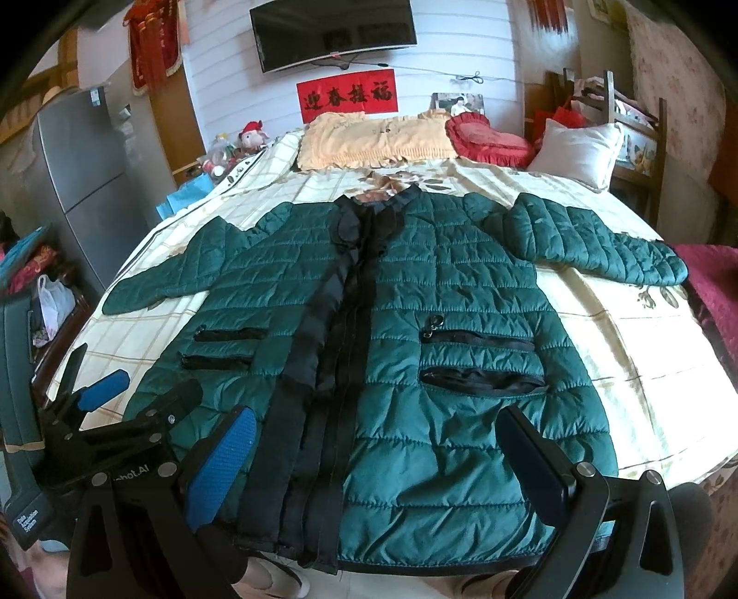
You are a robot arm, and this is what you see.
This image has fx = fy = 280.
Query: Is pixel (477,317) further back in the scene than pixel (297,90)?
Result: no
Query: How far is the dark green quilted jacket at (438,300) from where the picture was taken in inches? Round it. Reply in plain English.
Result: It's 11in away.
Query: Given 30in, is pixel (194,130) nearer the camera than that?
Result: no
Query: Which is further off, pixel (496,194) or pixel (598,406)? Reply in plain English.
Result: Pixel (496,194) sits farther back.
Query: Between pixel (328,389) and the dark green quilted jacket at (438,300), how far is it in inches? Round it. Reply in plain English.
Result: Around 6in, point to point.
